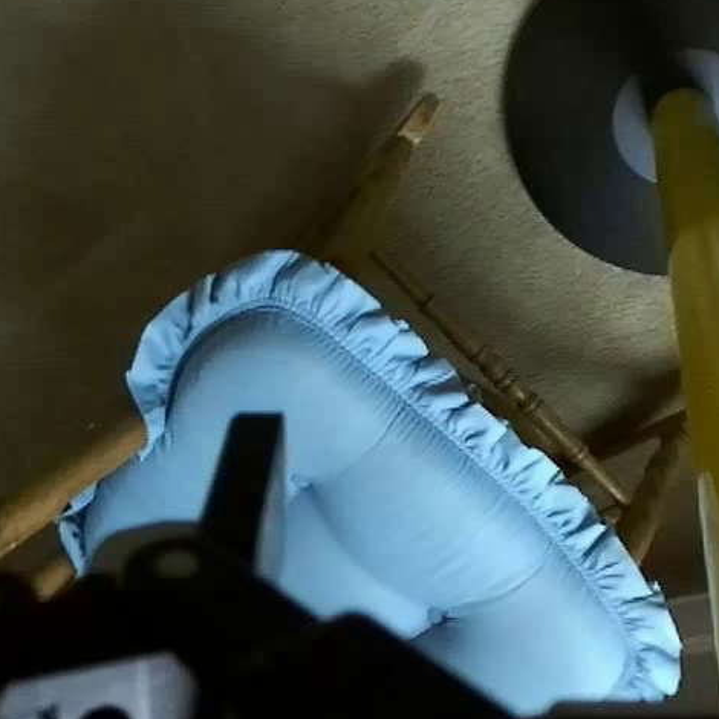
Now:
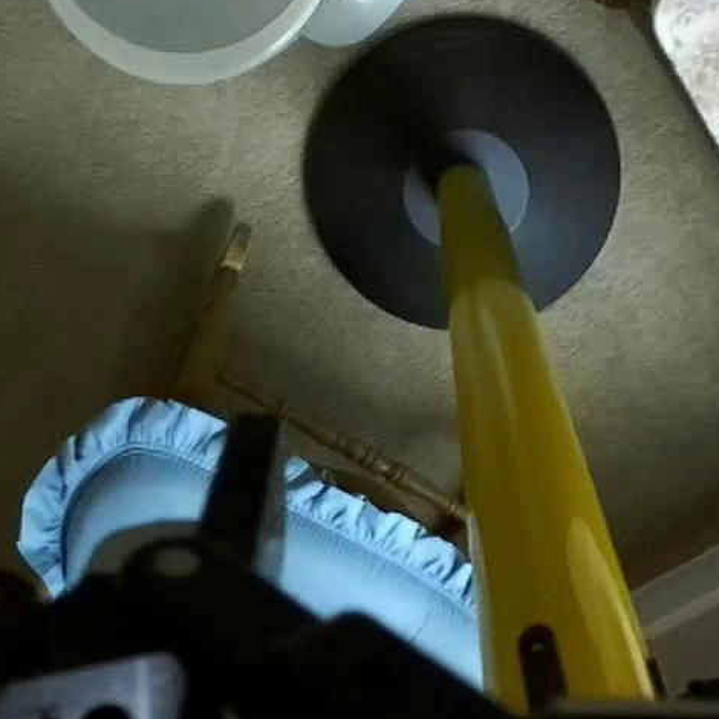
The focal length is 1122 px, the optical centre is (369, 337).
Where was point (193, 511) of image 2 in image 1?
[321, 389]
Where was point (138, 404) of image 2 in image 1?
[291, 259]
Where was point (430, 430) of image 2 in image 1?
[560, 366]
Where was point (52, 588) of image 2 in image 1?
[150, 433]
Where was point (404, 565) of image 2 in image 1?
[529, 507]
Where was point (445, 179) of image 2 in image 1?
[665, 102]
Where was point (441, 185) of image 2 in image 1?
[658, 107]
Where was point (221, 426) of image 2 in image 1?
[374, 306]
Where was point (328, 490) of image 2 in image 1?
[471, 405]
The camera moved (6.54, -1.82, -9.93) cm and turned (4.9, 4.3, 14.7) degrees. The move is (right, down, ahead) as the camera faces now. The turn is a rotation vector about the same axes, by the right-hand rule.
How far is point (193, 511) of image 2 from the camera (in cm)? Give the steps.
In image 1: (321, 389)
Lens distortion: small
Corrected for the turn = (321, 389) rotated by (-4.9, -4.3, -14.7) degrees = (264, 507)
Shift in x = 264 - 193 = 71 px
Pixels from centre = 264 - 369 = -105 px
Depth = (focal length * move right - pixels from centre * move ahead) / shift = (1122 * 6.54 - (-105) * (-9.93)) / 71 = (7337.88 - 1042.65) / 71 = 6295.23 / 71 = 88.7 cm
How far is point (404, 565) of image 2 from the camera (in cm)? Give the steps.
In image 1: (529, 507)
Lens distortion: small
Corrected for the turn = (529, 507) rotated by (-4.9, -4.3, -14.7) degrees = (497, 568)
Shift in x = 497 - 404 = 93 px
Pixels from centre = 497 - 369 = 128 px
Depth = (focal length * move right - pixels from centre * move ahead) / shift = (1122 * 6.54 - 128 * (-9.93)) / 93 = (7337.88 - (-1271.04)) / 93 = 8608.92 / 93 = 92.6 cm
